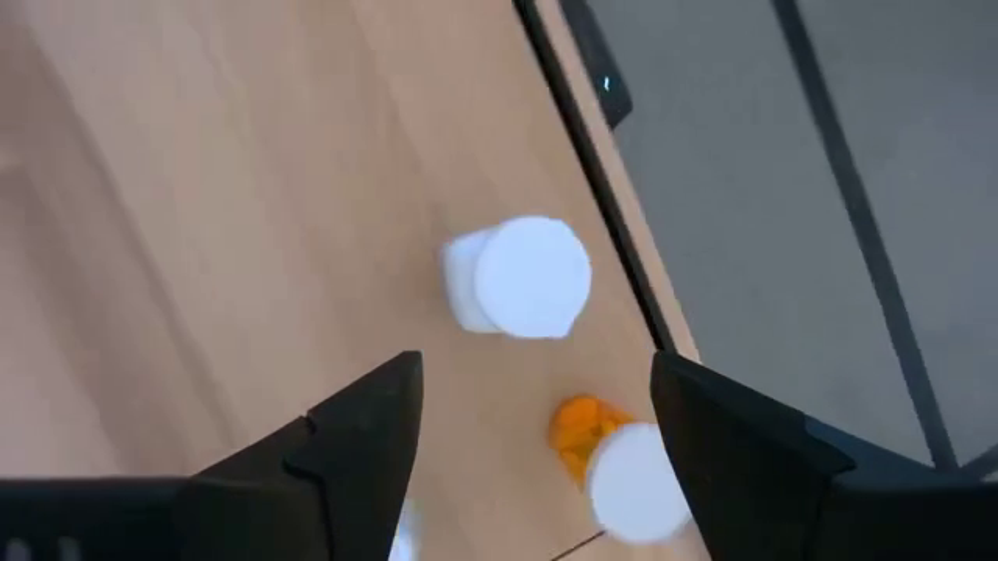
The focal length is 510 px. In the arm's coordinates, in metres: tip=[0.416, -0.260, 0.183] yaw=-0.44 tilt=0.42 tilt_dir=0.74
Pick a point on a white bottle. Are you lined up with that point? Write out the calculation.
White bottle: at (523, 279)
Where the gripper would land: (479, 337)
Offset right in the picture: about 0.006 m
Offset up in the picture: about 0.022 m
Picture right, in the arm's axes = (cos(yaw), sin(yaw)) = (cos(-0.44), sin(-0.44)) = (0.905, -0.426)
Picture up, in the arm's axes = (-sin(yaw), cos(yaw)) = (0.426, 0.905)
Move = offset right * picture right + offset up * picture up = 0.006 * (0.905, -0.426) + 0.022 * (0.426, 0.905) = (0.015, 0.017) m
Target = tip + move = (0.416, -0.260) + (0.015, 0.017) = (0.431, -0.243) m
Distance to move = sqrt(0.015^2 + 0.017^2) = 0.023 m
Lined up (within 0.02 m)? 0.023 >= 0.02, so no
